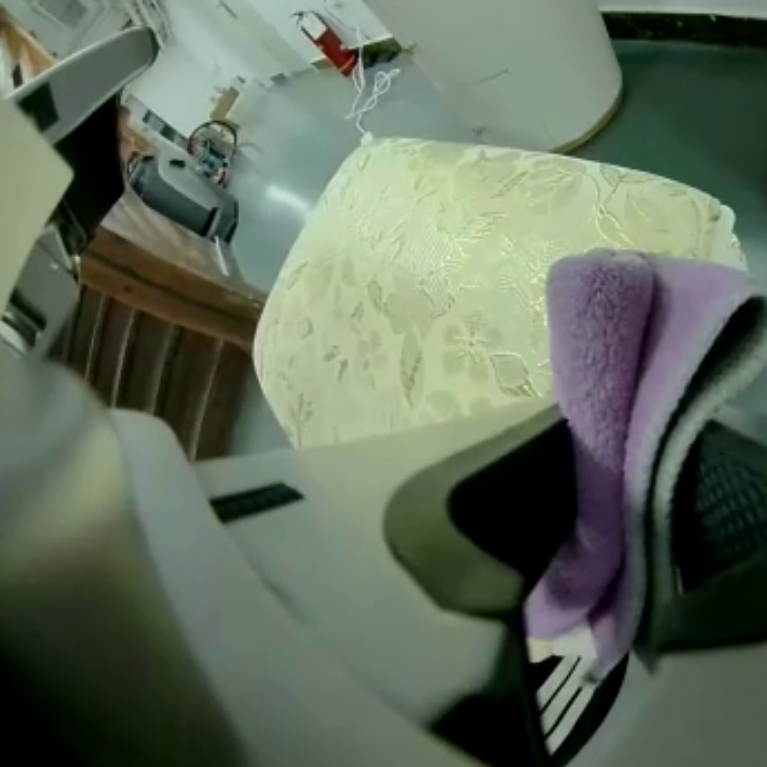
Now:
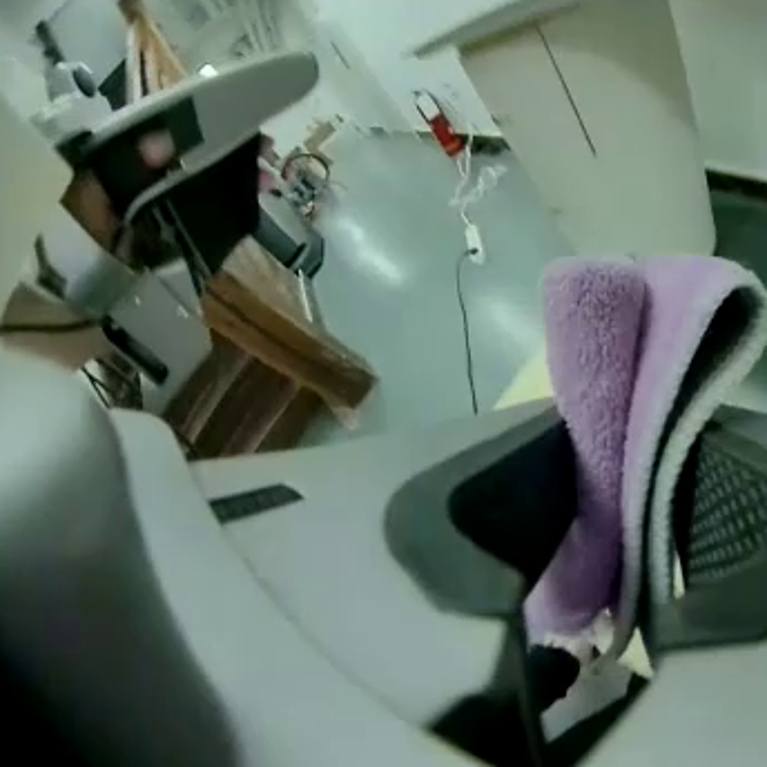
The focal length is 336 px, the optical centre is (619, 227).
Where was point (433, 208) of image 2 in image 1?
[333, 131]
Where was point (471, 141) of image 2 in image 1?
[362, 52]
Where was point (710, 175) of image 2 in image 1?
[608, 18]
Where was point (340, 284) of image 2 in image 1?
[255, 237]
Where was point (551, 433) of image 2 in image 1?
on the gripper
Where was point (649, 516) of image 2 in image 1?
on the gripper
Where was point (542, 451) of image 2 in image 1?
on the gripper
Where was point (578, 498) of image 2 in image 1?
on the gripper
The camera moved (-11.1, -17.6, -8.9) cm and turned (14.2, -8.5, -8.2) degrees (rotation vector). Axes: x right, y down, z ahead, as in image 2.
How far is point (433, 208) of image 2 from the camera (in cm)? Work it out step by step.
Match in image 1: (333, 131)
Lens distortion: too large to triangulate
Depth ~ 167.6 cm
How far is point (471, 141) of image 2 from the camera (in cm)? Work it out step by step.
Match in image 1: (362, 52)
Lens distortion: too large to triangulate
Depth ~ 196.4 cm
